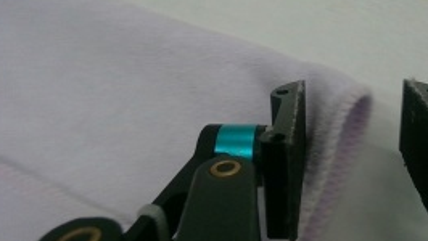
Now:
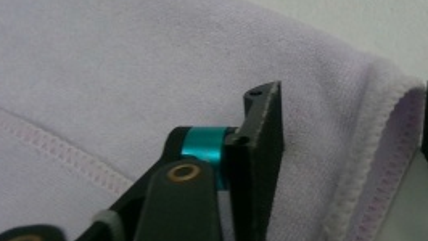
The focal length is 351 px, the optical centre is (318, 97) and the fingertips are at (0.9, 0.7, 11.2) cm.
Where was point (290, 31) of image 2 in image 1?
[238, 50]
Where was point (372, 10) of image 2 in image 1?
[316, 24]
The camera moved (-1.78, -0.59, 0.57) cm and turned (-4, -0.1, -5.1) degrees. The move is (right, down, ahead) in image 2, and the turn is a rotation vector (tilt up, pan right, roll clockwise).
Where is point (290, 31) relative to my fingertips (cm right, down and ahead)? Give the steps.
Match in image 1: (238, 50)
Lens distortion: small
Corrected for the turn = (238, 50) rotated by (4, 0.1, 5.1) degrees = (243, 18)
Shift in x = 243 - 290 = -47 px
Pixels from centre = 243 - 318 = -75 px
Depth = (focal length × move right - pixels from centre × move ahead) / shift = (351 × (-1.78) - (-75) × 0.57) / (-47) = (-624.78 - (-42.75)) / (-47) = -582.03 / (-47) = 12.4 cm
Right of the camera = (x - centre x) × depth / focal length = (290 - 318) × 12.4 / 351 = -1.0 cm
Down from the camera = (y - centre y) × depth / focal length = (31 - 97) × 12.4 / 351 = -2.3 cm
From the fingertips = (right, down, depth) - fingertips = (-1.0, -2.3, 12.4) - (0.9, 0.7, 11.2) = (-1.9, -3.0, 1.2) cm
If I closed now, would that point be between the fingertips? no
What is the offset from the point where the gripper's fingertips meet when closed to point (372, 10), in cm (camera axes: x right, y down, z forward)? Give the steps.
Match in image 1: (316, 24)
Lens distortion: small
Corrected for the turn = (316, 24) rotated by (4, 0.1, 5.1) degrees = (324, -2)
Shift in x = 324 - 372 = -48 px
Pixels from centre = 324 - 318 = 6 px
Depth = (focal length × move right - pixels from centre × move ahead) / shift = (351 × (-1.78) - 6 × 0.57) / (-48) = (-624.78 - 3.42) / (-48) = -628.2 / (-48) = 13.1 cm
Right of the camera = (x - centre x) × depth / focal length = (372 - 318) × 13.1 / 351 = 2.0 cm
Down from the camera = (y - centre y) × depth / focal length = (10 - 97) × 13.1 / 351 = -3.2 cm
From the fingertips = (right, down, depth) - fingertips = (2.0, -3.2, 13.1) - (0.9, 0.7, 11.2) = (1.1, -3.9, 1.9) cm
If I closed now, would that point be between the fingertips? no
